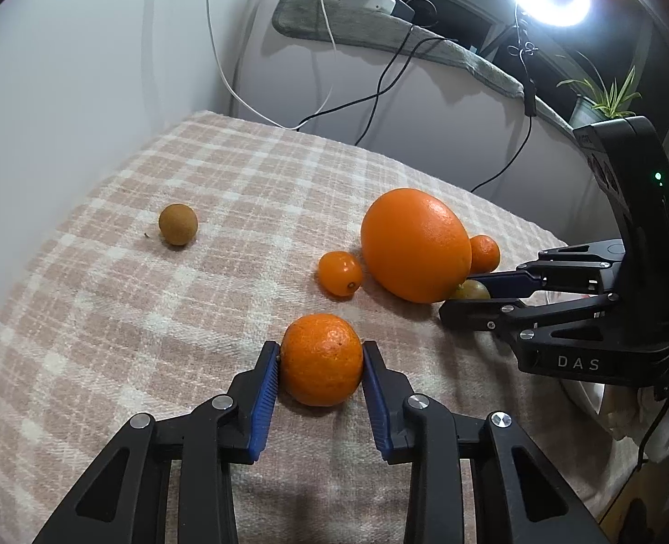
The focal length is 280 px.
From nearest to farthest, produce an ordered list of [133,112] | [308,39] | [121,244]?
[121,244] → [133,112] → [308,39]

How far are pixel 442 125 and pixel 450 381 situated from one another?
443mm

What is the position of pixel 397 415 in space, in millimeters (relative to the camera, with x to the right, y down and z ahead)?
(19, 42, 74)

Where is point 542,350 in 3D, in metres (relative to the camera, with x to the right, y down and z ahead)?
(0.086, 0.031, 0.089)

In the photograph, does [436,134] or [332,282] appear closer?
[332,282]

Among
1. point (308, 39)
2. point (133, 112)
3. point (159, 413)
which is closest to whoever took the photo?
point (159, 413)

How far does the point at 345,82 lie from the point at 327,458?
48.3 centimetres

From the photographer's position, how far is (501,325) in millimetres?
124

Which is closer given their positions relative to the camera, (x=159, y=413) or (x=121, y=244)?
(x=159, y=413)

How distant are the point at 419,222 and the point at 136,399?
165 mm

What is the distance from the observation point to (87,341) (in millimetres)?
94

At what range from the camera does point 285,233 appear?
0.18 metres

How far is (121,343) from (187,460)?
8.6cm

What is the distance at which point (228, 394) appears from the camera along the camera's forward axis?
80 mm

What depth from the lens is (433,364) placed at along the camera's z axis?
0.488ft

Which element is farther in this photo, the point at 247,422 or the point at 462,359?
the point at 462,359

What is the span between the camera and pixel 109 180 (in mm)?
167

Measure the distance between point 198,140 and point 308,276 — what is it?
0.640ft

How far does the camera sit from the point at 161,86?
0.20 metres

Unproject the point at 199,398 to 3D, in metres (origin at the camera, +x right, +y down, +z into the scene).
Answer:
(-0.057, 0.054, 0.102)

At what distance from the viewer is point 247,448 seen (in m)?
0.06

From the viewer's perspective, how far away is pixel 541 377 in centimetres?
16.5

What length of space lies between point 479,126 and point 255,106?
0.40m
